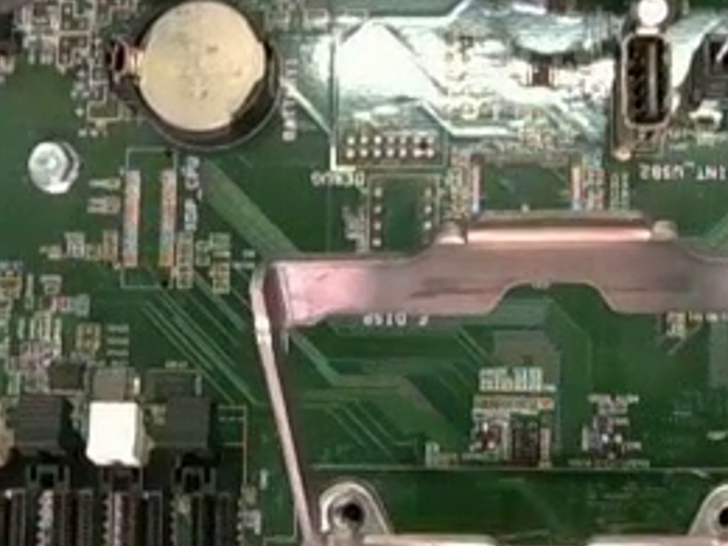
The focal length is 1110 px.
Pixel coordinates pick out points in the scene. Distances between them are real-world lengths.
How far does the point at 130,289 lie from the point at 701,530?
9.2 centimetres

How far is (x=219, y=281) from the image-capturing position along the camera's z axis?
0.17m

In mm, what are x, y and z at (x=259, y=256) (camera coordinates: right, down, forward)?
(-16, -2, 170)

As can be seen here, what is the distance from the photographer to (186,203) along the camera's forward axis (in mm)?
172

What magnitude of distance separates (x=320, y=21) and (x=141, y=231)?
4.2 cm

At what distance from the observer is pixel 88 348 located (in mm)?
171

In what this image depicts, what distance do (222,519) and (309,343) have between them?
0.03m

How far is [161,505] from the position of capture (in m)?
0.16

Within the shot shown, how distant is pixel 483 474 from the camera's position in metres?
0.16

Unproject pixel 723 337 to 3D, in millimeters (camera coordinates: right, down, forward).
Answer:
(53, 9, 159)

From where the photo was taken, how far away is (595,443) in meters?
0.16

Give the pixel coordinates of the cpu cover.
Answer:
(550,259)

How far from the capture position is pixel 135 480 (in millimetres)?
157

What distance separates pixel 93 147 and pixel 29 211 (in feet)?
0.05

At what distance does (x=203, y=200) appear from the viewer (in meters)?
0.17
